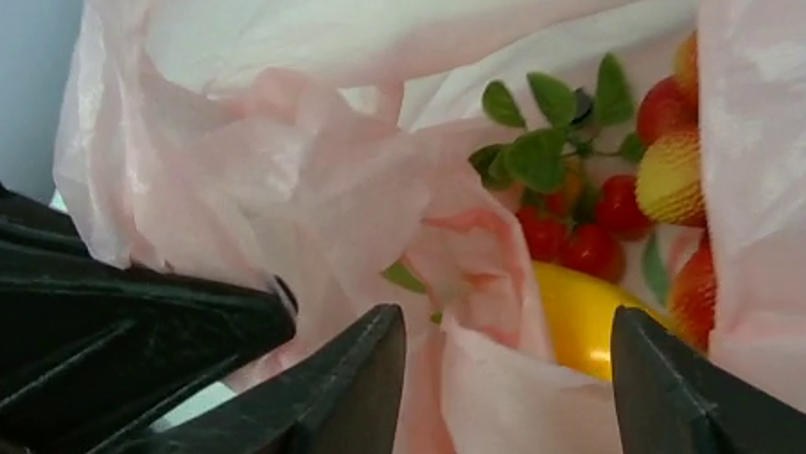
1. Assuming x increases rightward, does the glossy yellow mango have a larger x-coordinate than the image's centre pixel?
Yes.
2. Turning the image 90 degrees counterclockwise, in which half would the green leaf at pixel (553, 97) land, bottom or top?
Top.
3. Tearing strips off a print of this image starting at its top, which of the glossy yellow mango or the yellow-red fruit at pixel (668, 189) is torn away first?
The yellow-red fruit.
